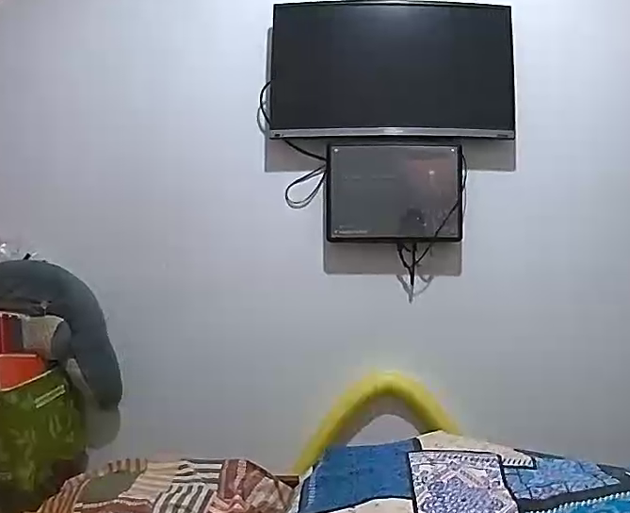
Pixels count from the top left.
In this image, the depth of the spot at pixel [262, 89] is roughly 177 cm.
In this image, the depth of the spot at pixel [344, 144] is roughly 168 cm.
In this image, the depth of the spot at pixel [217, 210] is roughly 179 cm.
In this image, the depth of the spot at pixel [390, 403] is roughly 173 cm.
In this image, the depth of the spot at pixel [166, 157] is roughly 180 cm.
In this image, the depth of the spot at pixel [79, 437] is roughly 174 cm.
